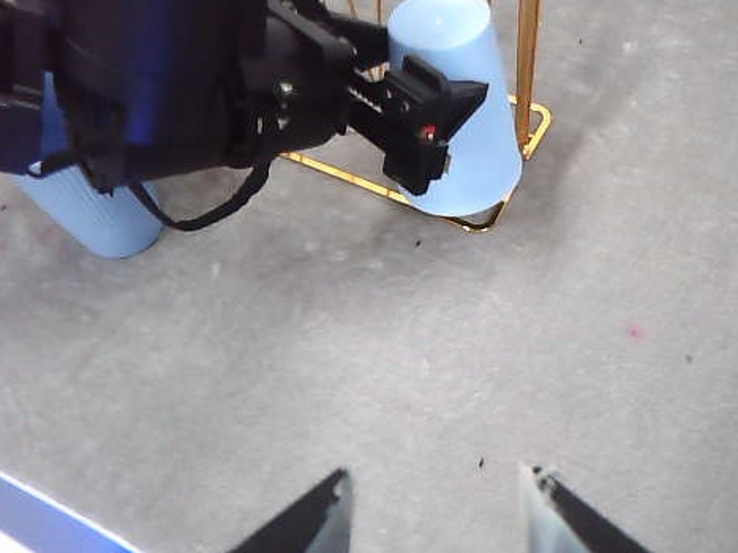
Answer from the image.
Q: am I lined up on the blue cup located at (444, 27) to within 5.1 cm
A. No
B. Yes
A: A.
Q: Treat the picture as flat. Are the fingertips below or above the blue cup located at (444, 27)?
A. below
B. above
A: A.
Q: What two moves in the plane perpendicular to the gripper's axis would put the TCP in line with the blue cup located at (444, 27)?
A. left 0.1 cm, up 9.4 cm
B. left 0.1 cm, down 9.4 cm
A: A.
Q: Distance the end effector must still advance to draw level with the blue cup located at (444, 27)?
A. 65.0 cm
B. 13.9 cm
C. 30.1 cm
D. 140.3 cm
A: C.
